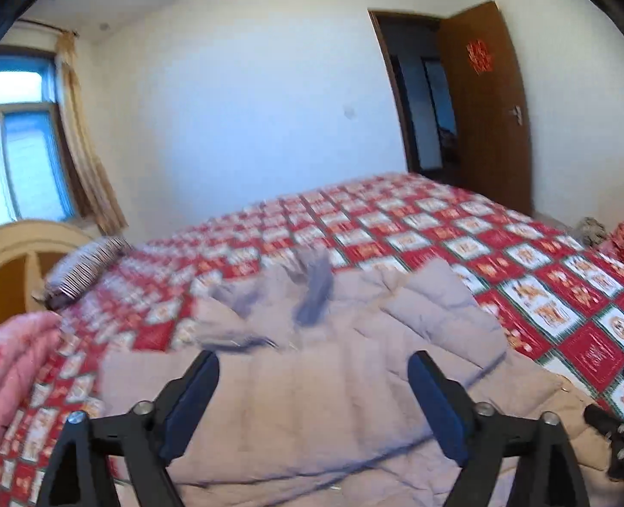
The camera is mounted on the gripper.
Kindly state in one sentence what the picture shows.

The picture shows a pale padded garment spread on a patterned bed in a bedroom, with dark gripper jaws in the foreground.

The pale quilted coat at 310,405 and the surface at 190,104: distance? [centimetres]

roughly 215 cm

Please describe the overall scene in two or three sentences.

The photo shows a bedroom with a large bed covered by a red, green and white checked spread, on which a pale quilted garment is laid out. Dark gripper jaws are visible along the lower part of the view. In the background there are plain light walls, a curtained window on the left and an open brown door with a red decoration on the right.

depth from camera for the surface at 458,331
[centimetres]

It's 25 cm away.

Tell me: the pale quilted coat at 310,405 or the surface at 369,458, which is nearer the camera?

The surface at 369,458, I think.

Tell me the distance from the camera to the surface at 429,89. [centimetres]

It's 318 cm away.

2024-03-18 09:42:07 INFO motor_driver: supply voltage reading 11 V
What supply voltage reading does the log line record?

11 V

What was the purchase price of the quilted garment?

The photo cannot show that.

